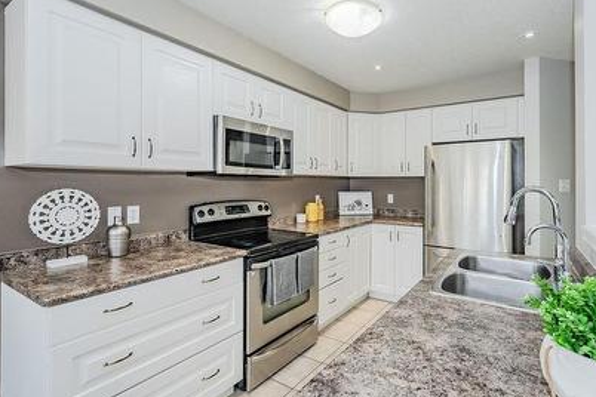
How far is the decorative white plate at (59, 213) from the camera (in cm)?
164.2
